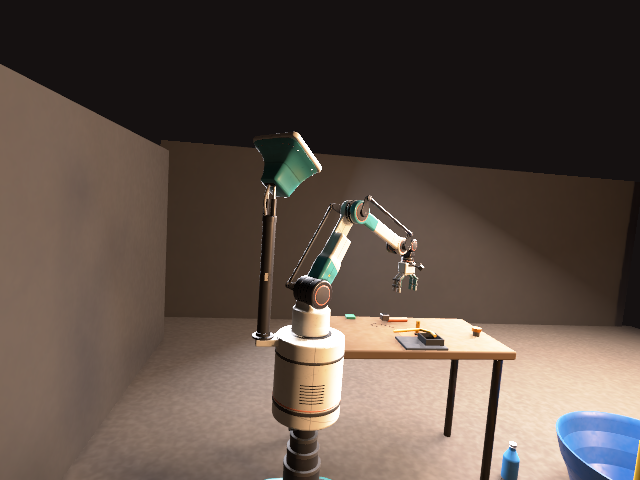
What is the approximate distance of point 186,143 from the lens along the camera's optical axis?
4.657 meters

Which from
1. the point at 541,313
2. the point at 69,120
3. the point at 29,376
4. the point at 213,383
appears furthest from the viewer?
the point at 541,313

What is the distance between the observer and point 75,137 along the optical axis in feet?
6.570

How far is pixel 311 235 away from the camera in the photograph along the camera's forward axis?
4999 mm

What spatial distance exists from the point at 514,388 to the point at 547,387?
0.350 m

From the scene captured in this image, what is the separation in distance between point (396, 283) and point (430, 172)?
137.18 inches

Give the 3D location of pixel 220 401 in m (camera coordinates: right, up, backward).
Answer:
(-0.765, -1.242, -2.926)

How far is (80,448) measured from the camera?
7.402 feet

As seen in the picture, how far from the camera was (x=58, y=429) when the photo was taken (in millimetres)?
1988

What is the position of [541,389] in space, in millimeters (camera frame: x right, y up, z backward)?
(2040, -1377, -3505)

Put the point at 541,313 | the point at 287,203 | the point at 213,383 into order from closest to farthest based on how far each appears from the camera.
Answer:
the point at 213,383
the point at 287,203
the point at 541,313

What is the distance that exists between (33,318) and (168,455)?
1.164 m

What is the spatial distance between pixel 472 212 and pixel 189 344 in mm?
4007

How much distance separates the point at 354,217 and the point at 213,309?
3.716 metres

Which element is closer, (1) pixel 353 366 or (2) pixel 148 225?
(2) pixel 148 225

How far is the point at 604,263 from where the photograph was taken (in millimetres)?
5681

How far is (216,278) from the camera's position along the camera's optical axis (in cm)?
487.9

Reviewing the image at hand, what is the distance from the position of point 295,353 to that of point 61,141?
1.545 m

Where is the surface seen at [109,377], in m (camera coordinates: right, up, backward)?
(-1.465, -0.957, -2.648)

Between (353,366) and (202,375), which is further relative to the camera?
(353,366)

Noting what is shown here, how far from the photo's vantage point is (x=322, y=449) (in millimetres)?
2437

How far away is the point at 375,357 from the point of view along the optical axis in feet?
6.489

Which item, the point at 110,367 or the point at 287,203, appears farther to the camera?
the point at 287,203
